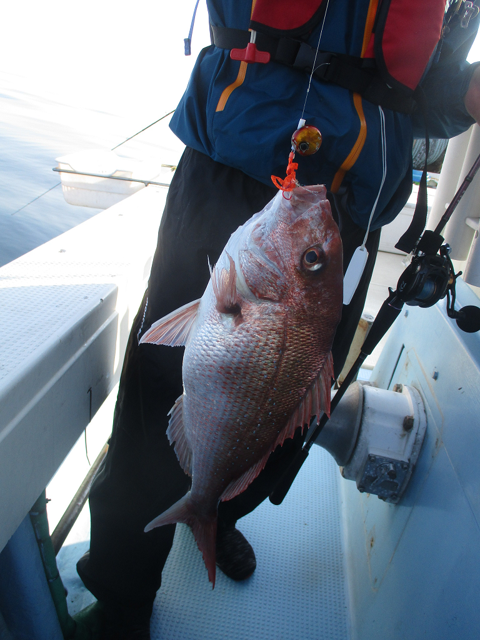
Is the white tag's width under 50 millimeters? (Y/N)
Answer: Y
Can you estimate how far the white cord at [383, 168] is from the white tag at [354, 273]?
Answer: 161 millimeters
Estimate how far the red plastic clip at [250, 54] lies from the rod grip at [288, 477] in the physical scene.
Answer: 659 millimeters
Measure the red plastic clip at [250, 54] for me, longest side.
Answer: 55 millimeters
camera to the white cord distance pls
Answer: 744 millimeters
